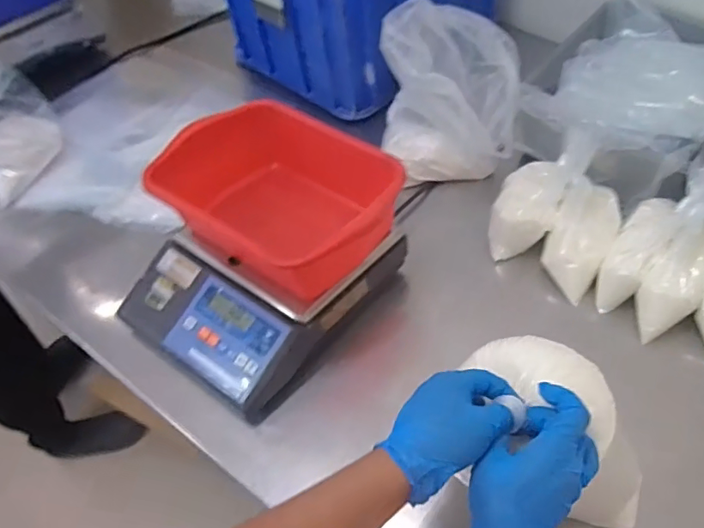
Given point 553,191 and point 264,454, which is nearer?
point 264,454

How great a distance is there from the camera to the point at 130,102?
118.1cm

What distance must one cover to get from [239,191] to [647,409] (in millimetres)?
628

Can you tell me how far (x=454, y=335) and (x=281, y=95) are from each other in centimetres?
70.5

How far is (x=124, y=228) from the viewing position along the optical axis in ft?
3.138

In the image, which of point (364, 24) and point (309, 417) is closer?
point (309, 417)

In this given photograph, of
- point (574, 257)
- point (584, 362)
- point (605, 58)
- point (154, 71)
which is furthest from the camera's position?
point (154, 71)

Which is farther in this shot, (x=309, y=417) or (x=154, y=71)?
(x=154, y=71)

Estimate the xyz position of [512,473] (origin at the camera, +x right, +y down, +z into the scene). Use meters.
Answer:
(0.125, 0.164, 0.392)

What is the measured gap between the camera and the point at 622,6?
3.367 feet

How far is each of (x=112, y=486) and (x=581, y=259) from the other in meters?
1.615

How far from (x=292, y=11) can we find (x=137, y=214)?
16.88 inches

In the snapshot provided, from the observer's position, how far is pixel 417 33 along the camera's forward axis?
0.932 meters

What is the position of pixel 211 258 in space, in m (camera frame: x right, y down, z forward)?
(-0.178, 0.000, 0.768)

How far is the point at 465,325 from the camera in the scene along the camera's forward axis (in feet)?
2.550

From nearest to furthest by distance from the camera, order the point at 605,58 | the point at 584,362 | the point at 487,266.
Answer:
the point at 584,362
the point at 487,266
the point at 605,58

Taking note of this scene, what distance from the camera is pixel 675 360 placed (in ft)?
2.197

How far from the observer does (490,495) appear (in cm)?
39.1

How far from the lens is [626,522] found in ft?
1.735

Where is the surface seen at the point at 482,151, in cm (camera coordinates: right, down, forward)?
(21.7, -17.9, 89.7)

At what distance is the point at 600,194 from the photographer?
0.774 m

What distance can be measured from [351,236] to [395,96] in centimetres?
53.7

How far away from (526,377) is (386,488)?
186 millimetres
